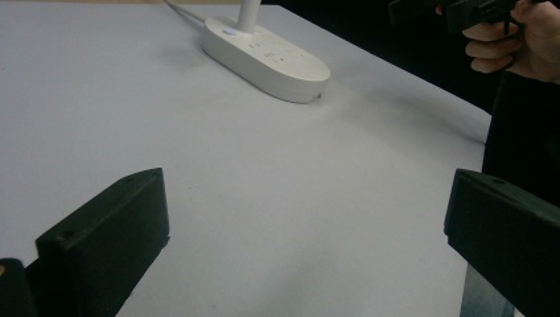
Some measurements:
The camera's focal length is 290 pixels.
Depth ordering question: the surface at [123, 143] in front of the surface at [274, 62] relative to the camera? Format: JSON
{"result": true}

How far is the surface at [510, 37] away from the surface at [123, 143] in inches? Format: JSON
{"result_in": 15.1}

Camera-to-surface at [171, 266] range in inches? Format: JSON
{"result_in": 5.9}

